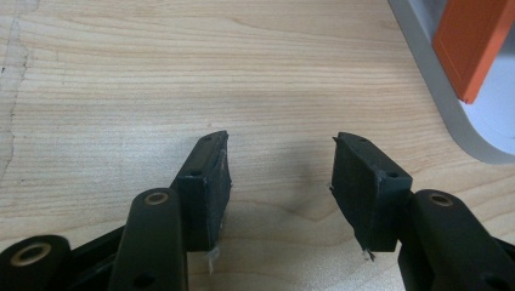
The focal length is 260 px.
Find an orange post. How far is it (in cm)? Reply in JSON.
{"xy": [476, 22], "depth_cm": 11.9}
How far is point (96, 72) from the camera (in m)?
0.120
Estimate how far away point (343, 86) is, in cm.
13.9
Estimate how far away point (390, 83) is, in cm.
14.5
